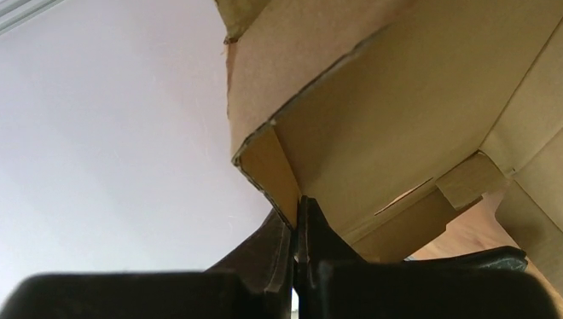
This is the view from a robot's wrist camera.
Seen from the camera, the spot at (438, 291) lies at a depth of 0.032 m.
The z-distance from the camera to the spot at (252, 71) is 0.083 m.
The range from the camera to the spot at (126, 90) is 0.693 m.
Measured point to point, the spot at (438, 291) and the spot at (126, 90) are 0.740 m apart.
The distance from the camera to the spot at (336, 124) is 0.130 m.
